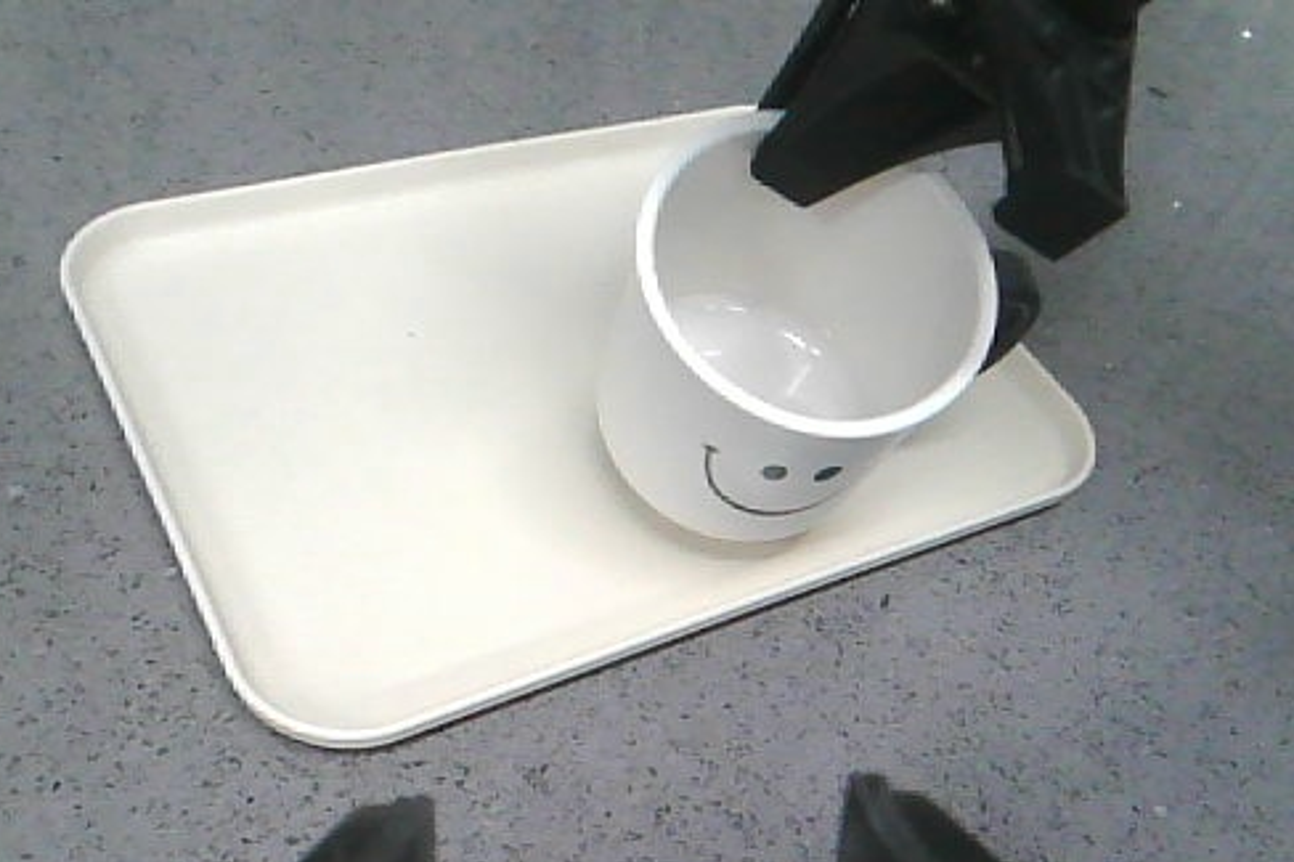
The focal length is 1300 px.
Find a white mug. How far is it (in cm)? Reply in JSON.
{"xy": [791, 338], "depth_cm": 40.0}
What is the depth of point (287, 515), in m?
0.39
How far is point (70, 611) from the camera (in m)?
0.35
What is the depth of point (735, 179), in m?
0.36
